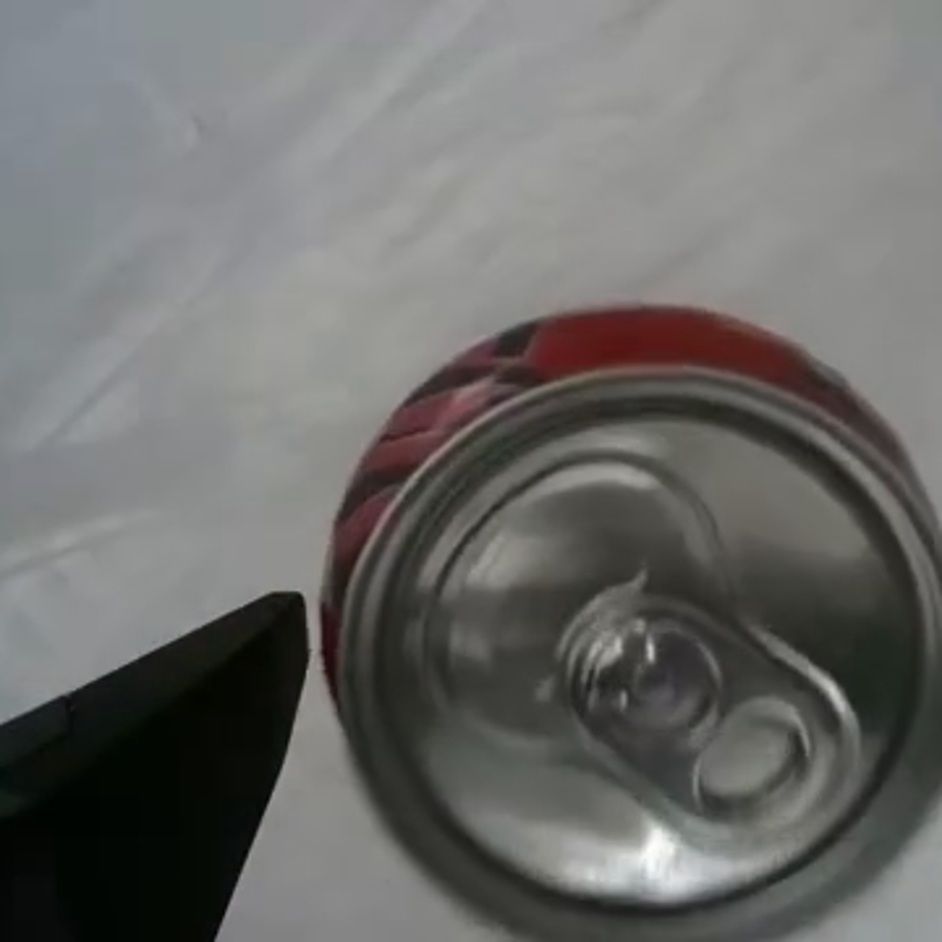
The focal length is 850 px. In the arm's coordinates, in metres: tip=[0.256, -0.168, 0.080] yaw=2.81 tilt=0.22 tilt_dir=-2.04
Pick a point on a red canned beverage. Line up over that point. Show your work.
Red canned beverage: pixel (645, 642)
Where the gripper would land: (601, 628)
Offset right in the picture ≈ 0.001 m
Offset up in the picture ≈ 0.008 m
Picture right, in the arm's axes = (cos(yaw), sin(yaw)) = (cos(2.81), sin(2.81)) = (-0.946, 0.326)
Picture up, in the arm's axes = (-sin(yaw), cos(yaw)) = (-0.326, -0.946)
Move = offset right · picture right + offset up · picture up = 0.001 · (-0.946, 0.326) + 0.008 · (-0.326, -0.946) = (-0.004, -0.007) m
Goal = tip + move = (0.256, -0.168) + (-0.004, -0.007) = (0.252, -0.175) m
Length of the move = √((-0.004)² + (-0.007)²) = 0.008 m
Lined up already (within 0.02 m)? 0.008 < 0.02, so yes
